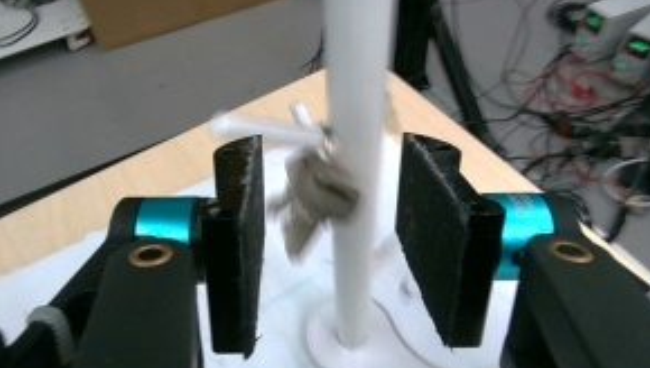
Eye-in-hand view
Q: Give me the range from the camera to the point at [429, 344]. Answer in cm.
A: 30.0 cm.
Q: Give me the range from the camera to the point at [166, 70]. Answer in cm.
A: 159.1 cm.
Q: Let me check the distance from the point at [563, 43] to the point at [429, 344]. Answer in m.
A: 1.607 m.
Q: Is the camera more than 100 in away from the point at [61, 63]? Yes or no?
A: No.
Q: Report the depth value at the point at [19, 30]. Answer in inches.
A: 64.2 in.
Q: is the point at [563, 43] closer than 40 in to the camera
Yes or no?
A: No.
